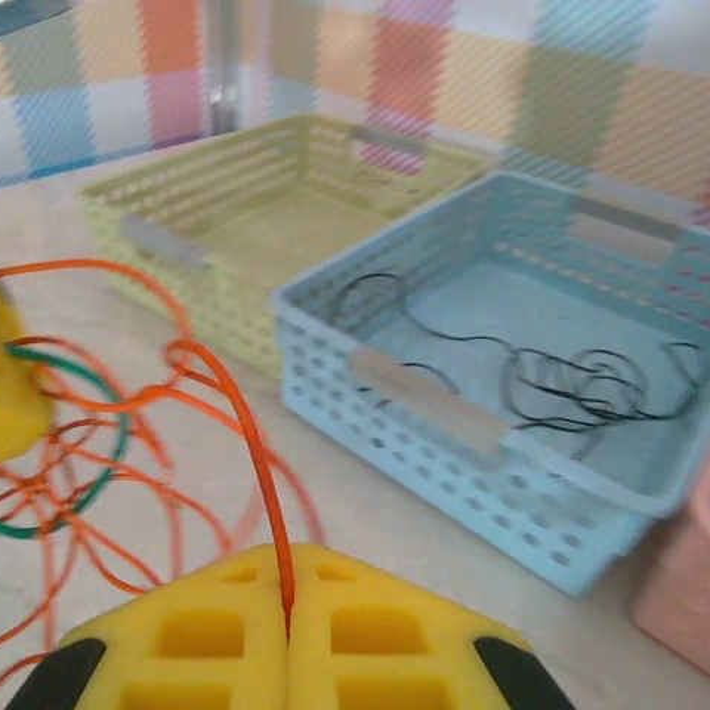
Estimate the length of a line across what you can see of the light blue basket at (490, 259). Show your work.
True span ≈ 21.6 cm
Opposite edges: (378, 235), (706, 449)
Span in the image = √((706 - 378)² + (449 - 235)²) = 392 px
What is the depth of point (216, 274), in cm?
36.2
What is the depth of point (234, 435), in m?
0.351
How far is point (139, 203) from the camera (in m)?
0.476
